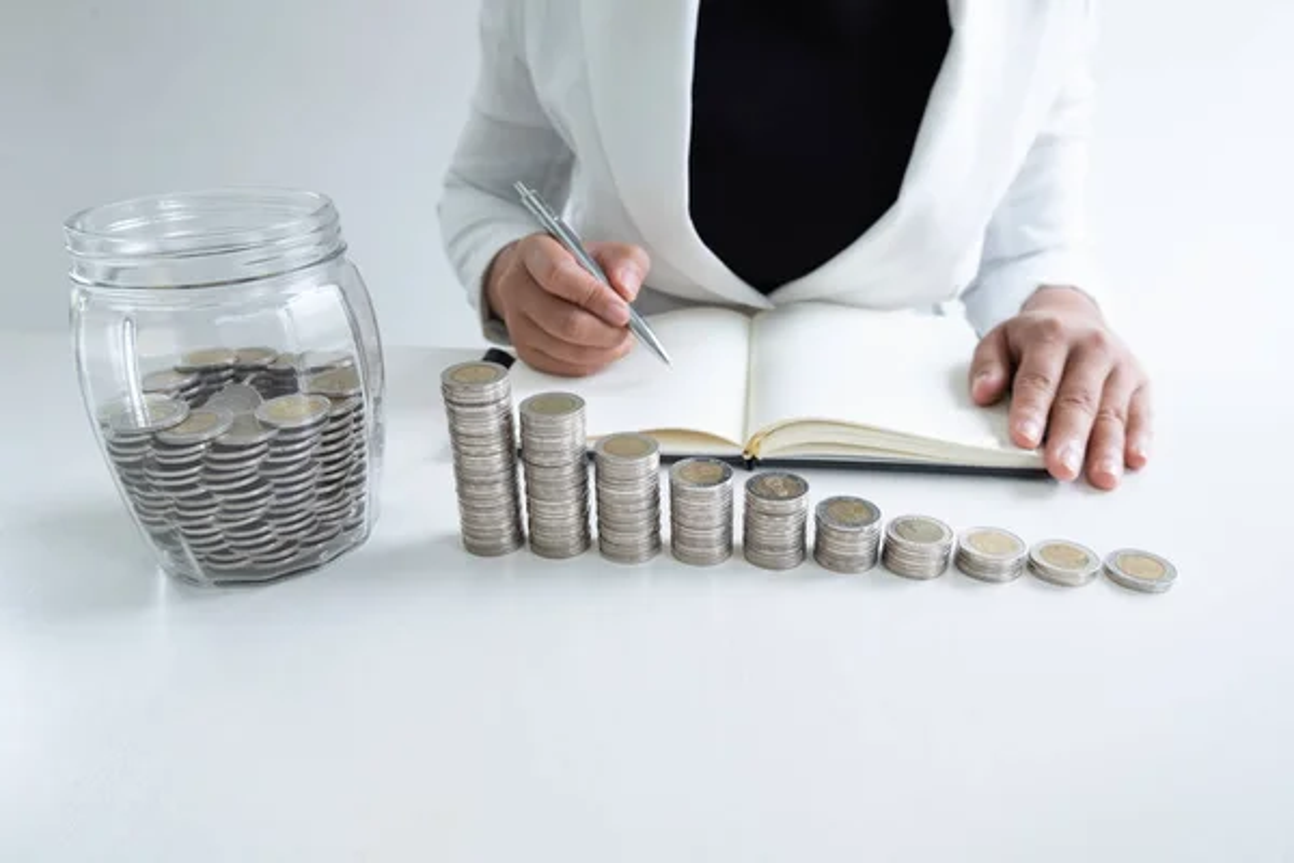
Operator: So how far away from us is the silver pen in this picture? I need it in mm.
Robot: 655 mm
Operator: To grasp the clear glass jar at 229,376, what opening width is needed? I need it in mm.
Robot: 105 mm
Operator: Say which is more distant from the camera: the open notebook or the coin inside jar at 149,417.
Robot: the open notebook
